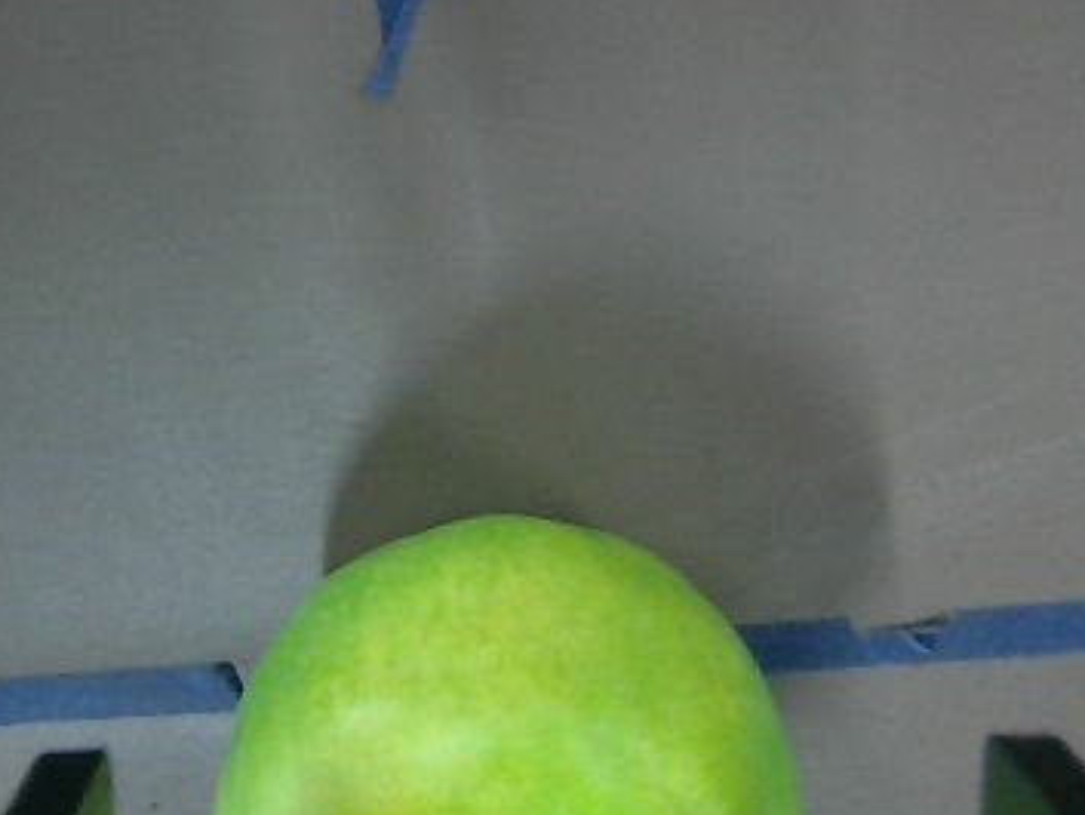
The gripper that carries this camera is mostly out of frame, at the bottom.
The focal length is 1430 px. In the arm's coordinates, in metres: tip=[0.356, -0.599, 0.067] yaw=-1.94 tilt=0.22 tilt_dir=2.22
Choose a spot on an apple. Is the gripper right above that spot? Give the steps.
Apple: at (511, 773)
Spot straight below the gripper: (546, 667)
Gap right in the picture ≈ -0.004 m
Gap up in the picture ≈ -0.011 m
Picture right, in the arm's axes = (cos(yaw), sin(yaw)) = (cos(-1.94), sin(-1.94)) = (-0.361, -0.933)
Picture up, in the arm's axes = (-sin(yaw), cos(yaw)) = (0.933, -0.361)
Move = gap right × picture right + gap up × picture up = -0.004 × (-0.361, -0.933) + (-0.011) × (0.933, -0.361) = (-0.009, 0.008) m
New position = tip + move = (0.356, -0.599) + (-0.009, 0.008) = (0.347, -0.591) m
Length of the move = √((-0.009)² + 0.008²) = 0.012 m
Lined up (within 0.02 m)? 0.012 < 0.02, so yes
